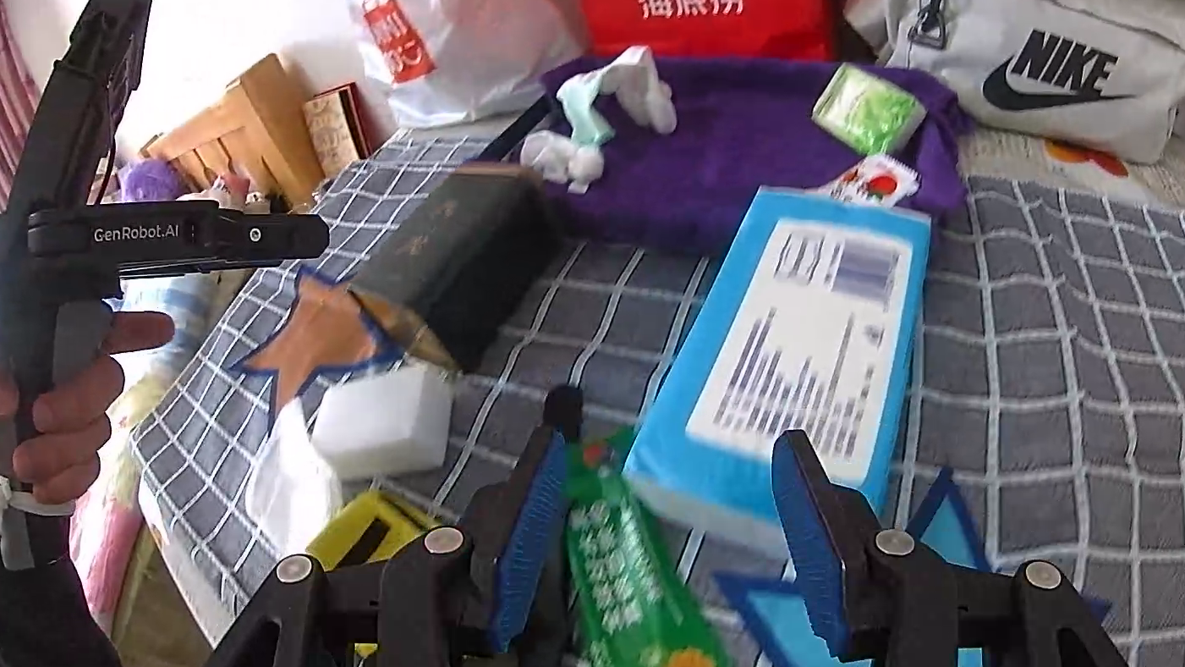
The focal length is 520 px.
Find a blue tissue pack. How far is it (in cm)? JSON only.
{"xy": [806, 326], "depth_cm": 19.5}
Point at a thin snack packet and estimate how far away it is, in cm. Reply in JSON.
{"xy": [650, 640], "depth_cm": 17.2}
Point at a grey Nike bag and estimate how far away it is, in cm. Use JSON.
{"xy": [1045, 40], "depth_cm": 27.8}
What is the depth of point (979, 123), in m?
0.363
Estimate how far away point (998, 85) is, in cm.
32.1
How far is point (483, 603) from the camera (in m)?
0.067
